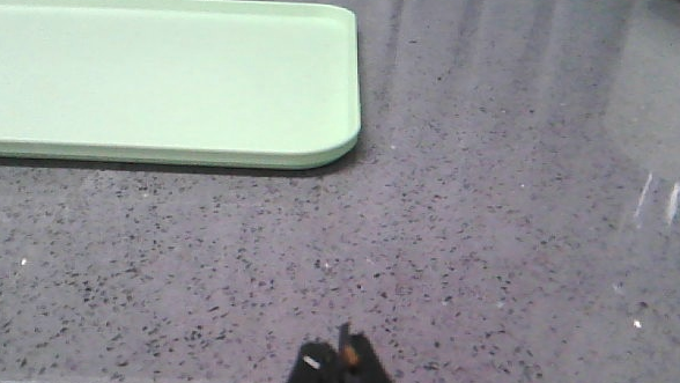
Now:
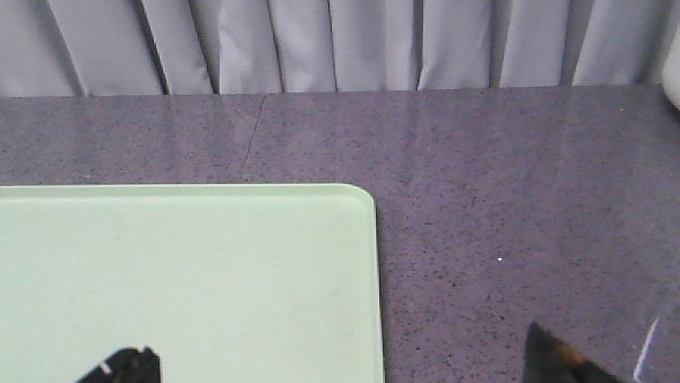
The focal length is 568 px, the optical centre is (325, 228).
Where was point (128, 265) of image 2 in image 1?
[77, 44]
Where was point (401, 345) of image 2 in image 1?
[380, 112]
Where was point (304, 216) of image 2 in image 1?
[278, 29]
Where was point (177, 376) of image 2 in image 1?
[122, 118]
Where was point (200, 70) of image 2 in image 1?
out of view
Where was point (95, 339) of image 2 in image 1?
[30, 87]
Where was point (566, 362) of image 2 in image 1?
on the gripper
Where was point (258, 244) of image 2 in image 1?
[225, 42]
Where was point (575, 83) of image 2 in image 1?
out of view
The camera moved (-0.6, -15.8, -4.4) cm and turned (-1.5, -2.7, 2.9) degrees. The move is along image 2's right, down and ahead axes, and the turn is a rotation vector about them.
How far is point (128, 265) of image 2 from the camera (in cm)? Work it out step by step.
Same point in image 1: (77, 44)
Lens distortion: small
Without the rotation = (77, 44) rotated by (1.5, 2.7, -2.9) degrees = (97, 43)
Parallax in y = 43 - 265 = -222 px
Pixels from centre = 43 - 228 = -185 px
Depth = (focal length * move down - pixels from centre * move ahead) / parallax = (568 * (-15.8) - (-185) * (-4.4)) / (-222) = (-8974.4 - 814) / (-222) = -9788.4 / (-222) = 44.1 cm
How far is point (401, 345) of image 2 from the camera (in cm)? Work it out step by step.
Same point in image 1: (380, 112)
Lens distortion: small
Without the rotation = (380, 112) rotated by (1.5, 2.7, -2.9) degrees = (401, 92)
Parallax in y = 92 - 345 = -253 px
Pixels from centre = 92 - 228 = -136 px
Depth = (focal length * move down - pixels from centre * move ahead) / parallax = (568 * (-15.8) - (-136) * (-4.4)) / (-253) = (-8974.4 - 598.4) / (-253) = -9572.8 / (-253) = 37.8 cm
